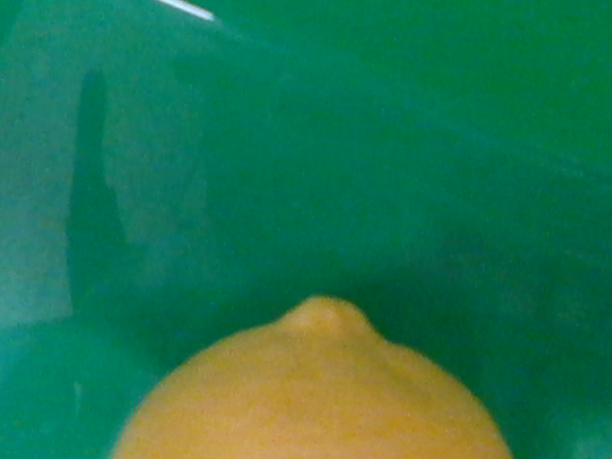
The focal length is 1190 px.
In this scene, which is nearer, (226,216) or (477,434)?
(477,434)

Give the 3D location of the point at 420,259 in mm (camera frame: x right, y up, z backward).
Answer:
(16, -4, -172)

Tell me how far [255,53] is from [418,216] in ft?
0.107

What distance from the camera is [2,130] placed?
0.170 metres

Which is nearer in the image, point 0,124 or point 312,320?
point 312,320

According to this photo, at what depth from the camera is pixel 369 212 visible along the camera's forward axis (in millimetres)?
171

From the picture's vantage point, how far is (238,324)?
17.3 cm

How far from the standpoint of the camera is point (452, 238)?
171mm

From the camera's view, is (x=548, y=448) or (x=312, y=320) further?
(x=548, y=448)

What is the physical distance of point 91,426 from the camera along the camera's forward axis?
174mm

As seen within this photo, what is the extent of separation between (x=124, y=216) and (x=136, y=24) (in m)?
0.028

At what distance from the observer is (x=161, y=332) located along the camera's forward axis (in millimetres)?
173

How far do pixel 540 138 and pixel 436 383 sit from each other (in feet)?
0.146

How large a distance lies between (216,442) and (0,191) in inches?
2.36

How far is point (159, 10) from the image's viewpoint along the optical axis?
16.8cm

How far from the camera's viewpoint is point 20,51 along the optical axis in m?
0.169

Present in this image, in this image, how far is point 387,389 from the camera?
0.136 meters

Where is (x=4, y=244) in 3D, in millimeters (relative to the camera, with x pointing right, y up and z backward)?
(-44, -2, -172)

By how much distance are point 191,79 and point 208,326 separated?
36 millimetres

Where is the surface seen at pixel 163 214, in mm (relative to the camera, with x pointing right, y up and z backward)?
(-20, 2, -171)

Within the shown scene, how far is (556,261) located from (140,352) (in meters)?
0.061
